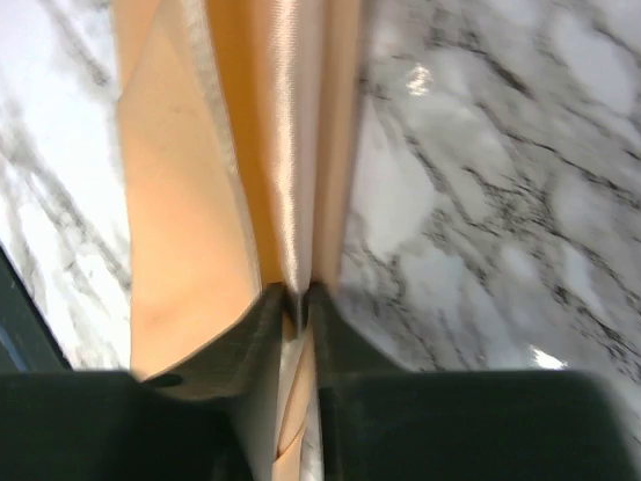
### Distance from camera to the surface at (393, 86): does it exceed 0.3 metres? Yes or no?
no

